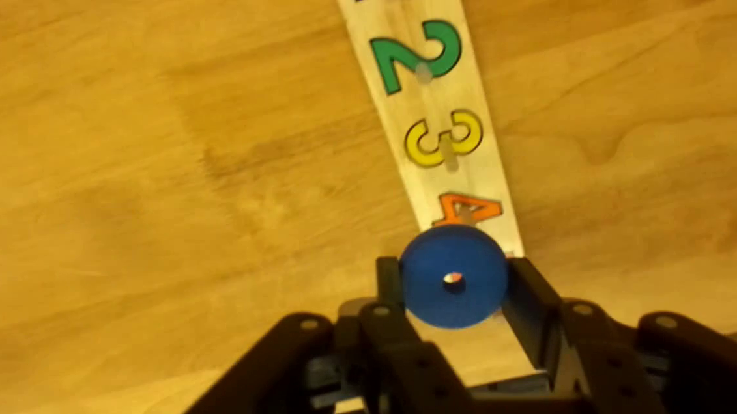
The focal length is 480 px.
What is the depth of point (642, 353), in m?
0.12
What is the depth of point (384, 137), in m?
0.27
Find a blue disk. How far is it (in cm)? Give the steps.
Position in the image: (454, 253)
Edge pixels: (452, 224), (459, 328)
Apparent span = sqrt((459 - 452)^2 + (328 - 224)^2) = 104 px
Physical span ≈ 3.5 cm
Distance from the camera = focal length * physical span / apparent span = 480 * 3.5 / 104 = 16.2 cm
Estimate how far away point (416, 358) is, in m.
0.10
